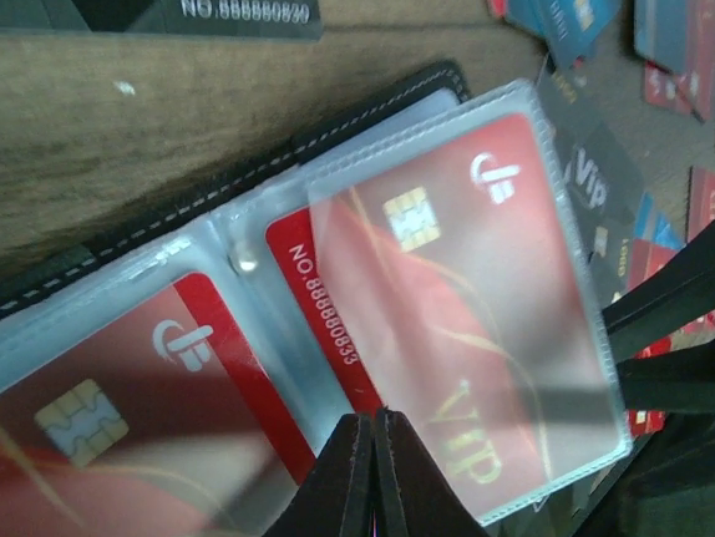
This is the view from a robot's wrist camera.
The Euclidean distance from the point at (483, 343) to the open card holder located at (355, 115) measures 0.06 m.
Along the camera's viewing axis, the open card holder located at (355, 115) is 0.11 m out.
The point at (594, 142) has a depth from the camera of 0.18 m.
